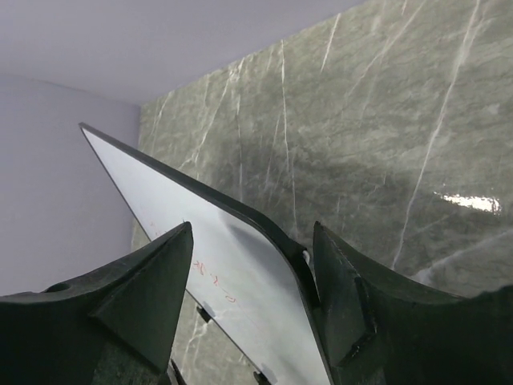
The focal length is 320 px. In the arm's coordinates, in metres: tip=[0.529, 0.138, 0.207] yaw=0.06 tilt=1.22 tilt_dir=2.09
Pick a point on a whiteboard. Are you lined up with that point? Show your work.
Whiteboard: at (243, 281)
Where the gripper would land if lowered straight down: (251, 229)
Error right in the image: about -0.045 m
Error up in the image: about -0.031 m
Image right, in the arm's axes = (cos(yaw), sin(yaw)) = (cos(0.06), sin(0.06)) = (0.998, 0.060)
Image up, in the arm's axes = (-sin(yaw), cos(yaw)) = (-0.060, 0.998)
Move = error right * image right + error up * image up = -0.045 * (0.998, 0.060) + (-0.031) * (-0.060, 0.998) = (-0.043, -0.034) m
New position = tip + move = (0.529, 0.138) + (-0.043, -0.034) = (0.486, 0.104) m
Length of the move = sqrt((-0.043)^2 + (-0.034)^2) = 0.055 m
Lined up (within 0.02 m)? 0.055 >= 0.02, so no
